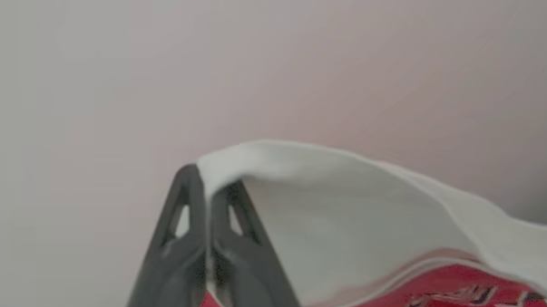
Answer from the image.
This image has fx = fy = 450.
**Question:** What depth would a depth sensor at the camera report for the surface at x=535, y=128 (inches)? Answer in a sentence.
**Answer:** I'd say 14.5 in.

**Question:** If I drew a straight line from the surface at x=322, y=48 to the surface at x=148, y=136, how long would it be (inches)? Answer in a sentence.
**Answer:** I get 4.7 in.

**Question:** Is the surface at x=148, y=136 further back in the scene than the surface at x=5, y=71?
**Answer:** Yes.

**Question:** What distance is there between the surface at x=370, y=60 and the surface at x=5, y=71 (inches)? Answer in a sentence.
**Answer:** That's roughly 8.6 in.

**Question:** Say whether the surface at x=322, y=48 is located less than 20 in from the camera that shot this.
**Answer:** Yes.

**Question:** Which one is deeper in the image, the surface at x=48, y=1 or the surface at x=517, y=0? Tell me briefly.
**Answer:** Looks like the surface at x=517, y=0.

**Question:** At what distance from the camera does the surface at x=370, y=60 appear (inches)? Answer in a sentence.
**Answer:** I'd estimate 11.4 in.

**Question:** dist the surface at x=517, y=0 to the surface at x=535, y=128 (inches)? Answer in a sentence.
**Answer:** It's about 4.5 in.

